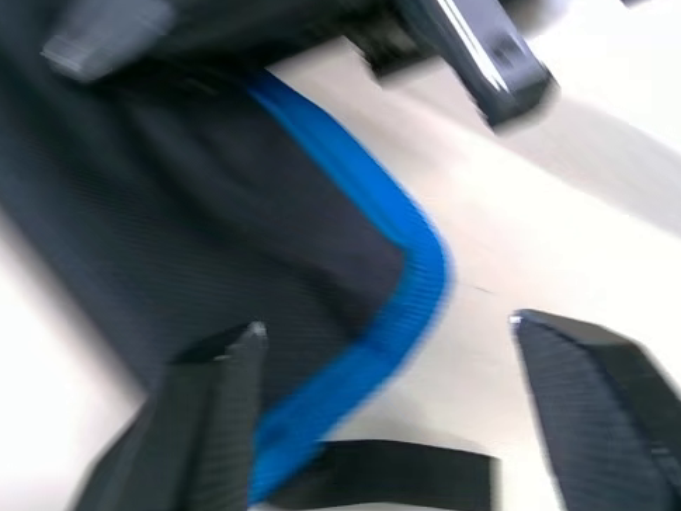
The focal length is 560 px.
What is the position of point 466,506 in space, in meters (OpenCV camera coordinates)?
(0.031, 0.061, 0.132)

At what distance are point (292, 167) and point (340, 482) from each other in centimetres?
8.2

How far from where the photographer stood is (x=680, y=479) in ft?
0.20

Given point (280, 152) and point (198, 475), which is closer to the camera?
point (198, 475)

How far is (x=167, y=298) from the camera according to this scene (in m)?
0.12

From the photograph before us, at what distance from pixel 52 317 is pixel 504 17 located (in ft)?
0.38

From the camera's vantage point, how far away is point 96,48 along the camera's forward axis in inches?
5.07

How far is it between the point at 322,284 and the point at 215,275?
0.03 metres

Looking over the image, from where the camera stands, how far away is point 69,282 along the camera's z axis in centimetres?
12.1

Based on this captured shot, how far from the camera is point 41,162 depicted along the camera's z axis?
0.12 metres

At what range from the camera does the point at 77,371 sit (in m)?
0.11

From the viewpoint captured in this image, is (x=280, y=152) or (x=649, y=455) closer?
(x=649, y=455)

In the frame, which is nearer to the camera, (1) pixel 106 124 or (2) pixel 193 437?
(2) pixel 193 437

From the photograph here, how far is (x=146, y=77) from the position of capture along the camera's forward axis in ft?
0.45

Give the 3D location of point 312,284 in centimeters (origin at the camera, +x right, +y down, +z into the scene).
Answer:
(-0.7, 0.7, 13.4)

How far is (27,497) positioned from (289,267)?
0.07 m

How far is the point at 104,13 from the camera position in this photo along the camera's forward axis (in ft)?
0.42

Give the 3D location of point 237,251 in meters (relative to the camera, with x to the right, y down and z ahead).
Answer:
(-0.024, -0.001, 0.133)

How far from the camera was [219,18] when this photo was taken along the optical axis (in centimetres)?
12.5

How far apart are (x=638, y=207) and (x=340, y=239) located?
166 millimetres

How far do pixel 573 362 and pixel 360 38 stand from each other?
0.328 ft
